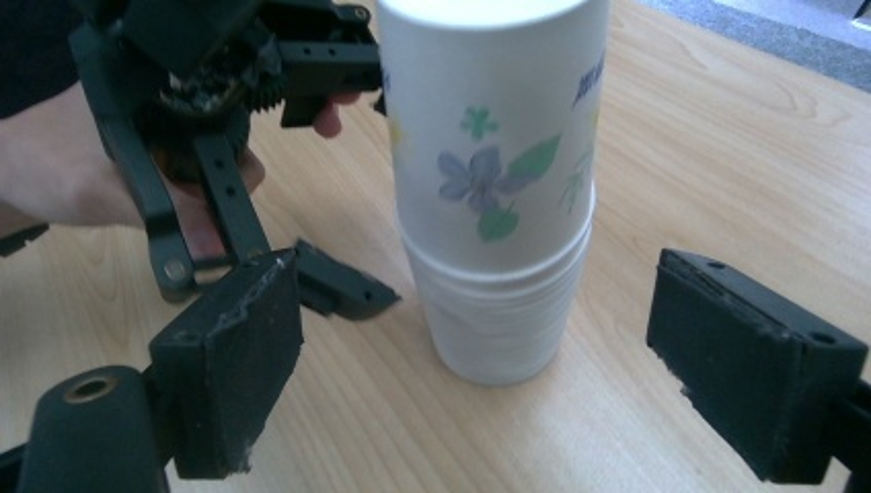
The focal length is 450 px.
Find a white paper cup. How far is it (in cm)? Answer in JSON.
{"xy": [494, 64], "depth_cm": 9.5}
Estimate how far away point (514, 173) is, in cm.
11.6
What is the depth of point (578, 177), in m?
0.127
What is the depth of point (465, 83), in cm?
9.9
